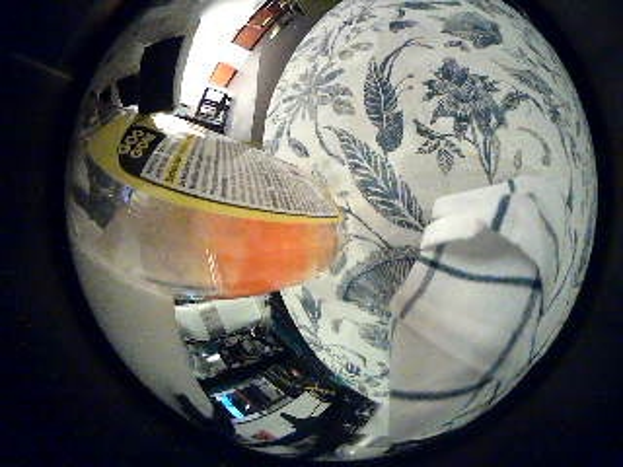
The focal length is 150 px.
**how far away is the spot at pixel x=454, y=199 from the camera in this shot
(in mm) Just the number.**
66

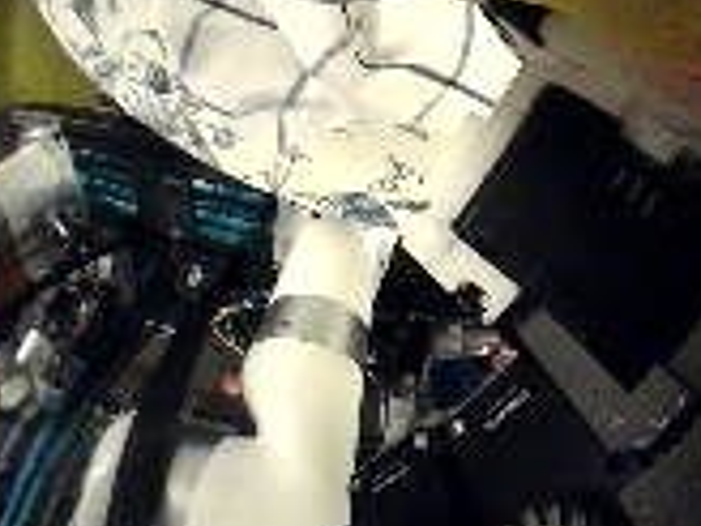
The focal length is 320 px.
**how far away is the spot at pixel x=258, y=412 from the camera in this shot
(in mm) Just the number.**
210

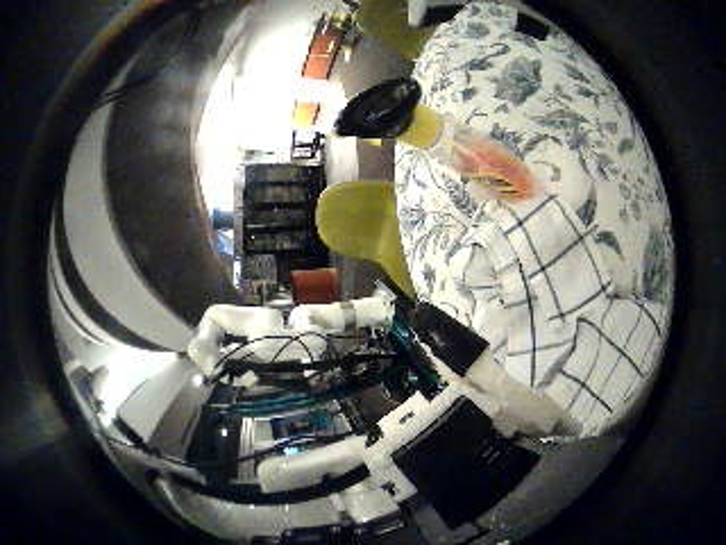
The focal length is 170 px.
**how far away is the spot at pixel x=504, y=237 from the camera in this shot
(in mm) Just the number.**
145

